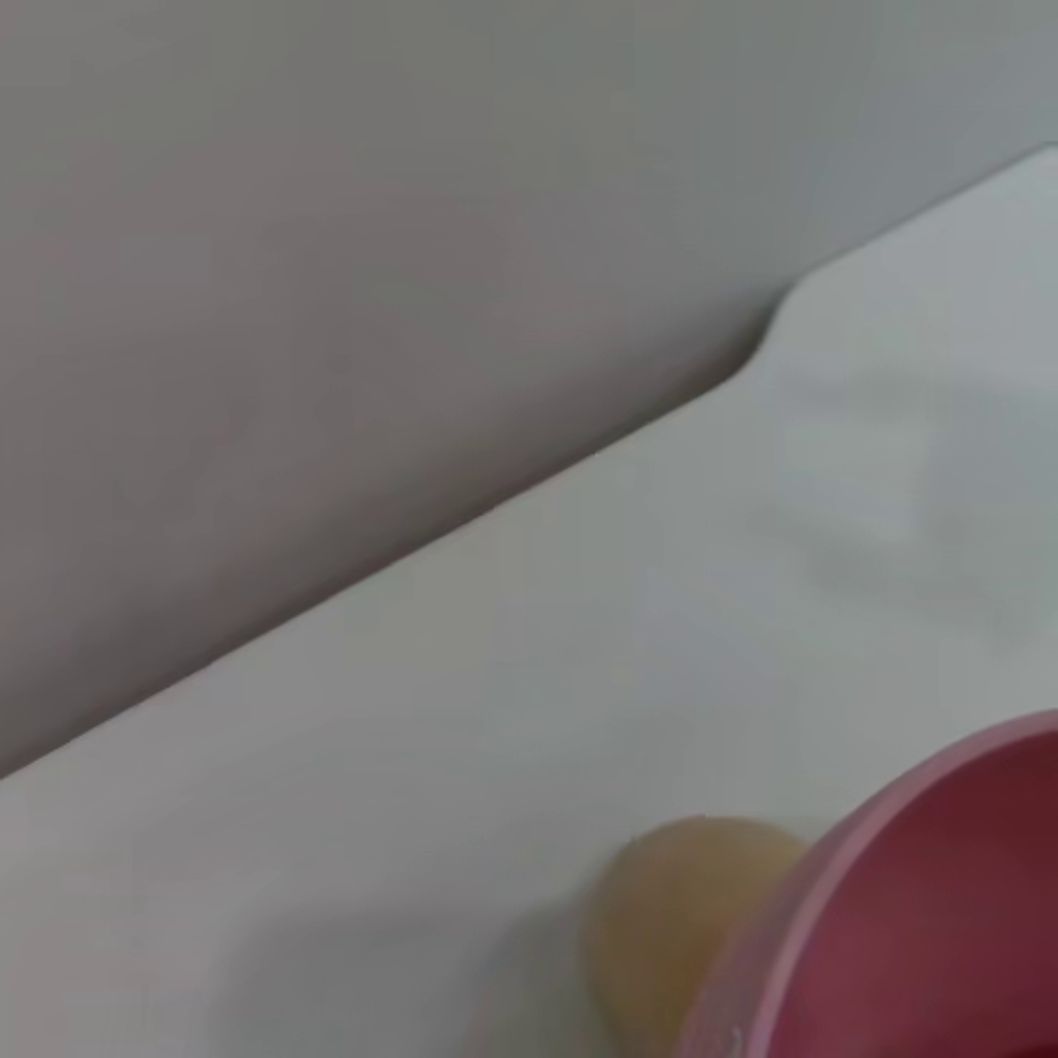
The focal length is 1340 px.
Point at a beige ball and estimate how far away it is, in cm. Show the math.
Location: (684, 887)
Edge pixels: (604, 1014), (731, 821)
Apparent size = sqrt((731 - 604)^2 + (1014 - 821)^2) = 231 px
Actual size ≈ 5.5 cm
Depth = focal length * actual size / apparent size = 1340 * 5.5 / 231 = 31.9 cm
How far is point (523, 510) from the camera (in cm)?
42.5
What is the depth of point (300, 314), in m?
0.356
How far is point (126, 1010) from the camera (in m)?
0.333
